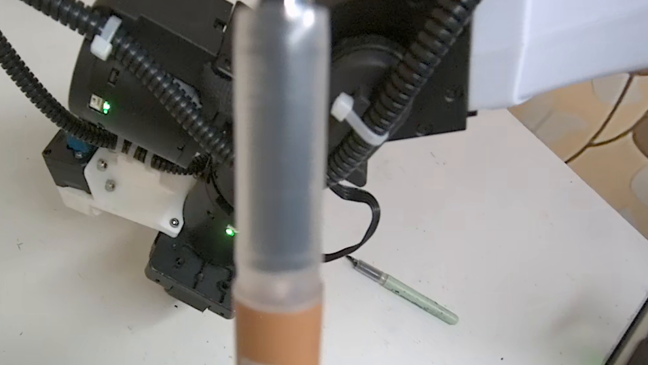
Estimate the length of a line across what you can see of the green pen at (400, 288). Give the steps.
True span ≈ 12.2 cm
Opposite edges: (347, 258), (457, 321)
Span in pixels = √((457 − 347)² + (321 − 258)²) = 127 px
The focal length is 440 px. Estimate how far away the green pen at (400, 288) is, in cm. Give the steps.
Depth = focal length × true span ÷ span in pixels = 440 × 12.2 ÷ 127 = 42.3 cm
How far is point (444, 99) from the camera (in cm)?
16.0
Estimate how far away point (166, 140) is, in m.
0.201
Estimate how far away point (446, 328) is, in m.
0.429
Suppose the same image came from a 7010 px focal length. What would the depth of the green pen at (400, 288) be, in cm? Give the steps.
Depth = focal length × true span ÷ span in pixels = 7010 × 12.2 ÷ 127 = 673.4 cm
